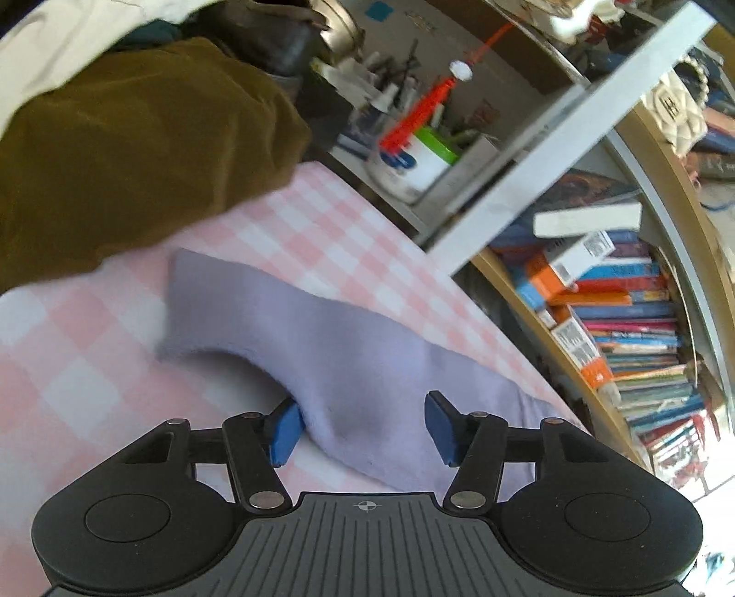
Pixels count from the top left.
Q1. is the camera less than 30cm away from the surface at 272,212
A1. Yes.

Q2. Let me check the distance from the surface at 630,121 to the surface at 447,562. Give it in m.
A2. Roughly 0.479m.

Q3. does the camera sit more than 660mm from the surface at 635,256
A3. No.

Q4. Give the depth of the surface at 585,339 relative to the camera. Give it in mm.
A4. It's about 412mm away.

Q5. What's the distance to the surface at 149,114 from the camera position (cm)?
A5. Around 12.4cm.

